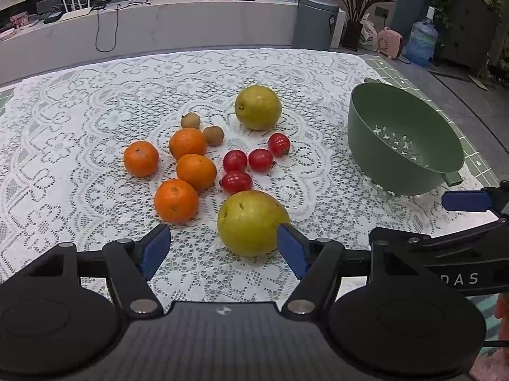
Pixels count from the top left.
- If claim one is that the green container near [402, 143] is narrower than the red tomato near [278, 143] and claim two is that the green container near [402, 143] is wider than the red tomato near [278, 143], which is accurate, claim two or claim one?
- Claim two.
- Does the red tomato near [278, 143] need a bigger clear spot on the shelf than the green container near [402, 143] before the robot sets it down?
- No.
